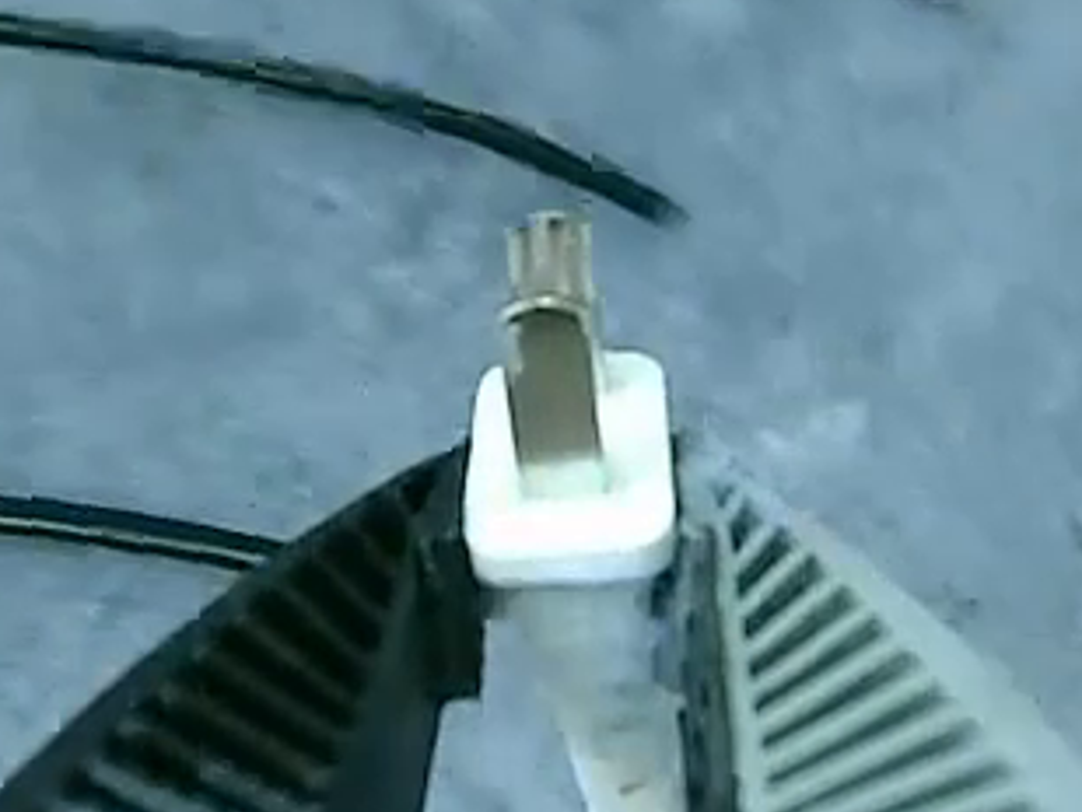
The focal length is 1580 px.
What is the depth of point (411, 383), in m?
0.175
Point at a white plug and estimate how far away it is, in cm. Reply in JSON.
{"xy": [572, 477], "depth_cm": 11.6}
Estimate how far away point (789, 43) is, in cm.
16.3
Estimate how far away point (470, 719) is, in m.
0.185
